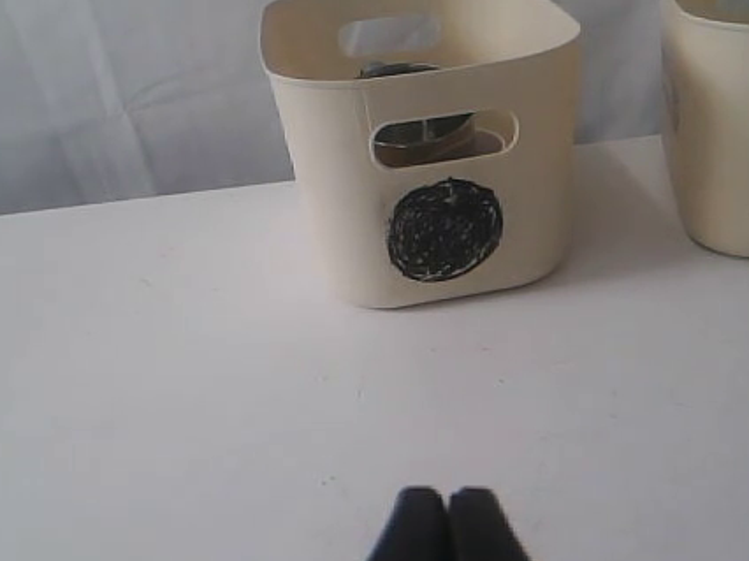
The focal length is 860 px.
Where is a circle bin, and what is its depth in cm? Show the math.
Pixel: (421, 225)
Edge pixels: (292, 157), (574, 118)
Apparent size = sqrt((574 - 292)^2 + (157 - 118)^2) = 285 px
Actual size ≈ 15.8 cm
Depth = focal length * actual size / apparent size = 860 * 15.8 / 285 = 47.7 cm
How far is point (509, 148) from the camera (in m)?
0.470
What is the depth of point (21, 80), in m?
0.729
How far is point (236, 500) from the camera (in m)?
0.394
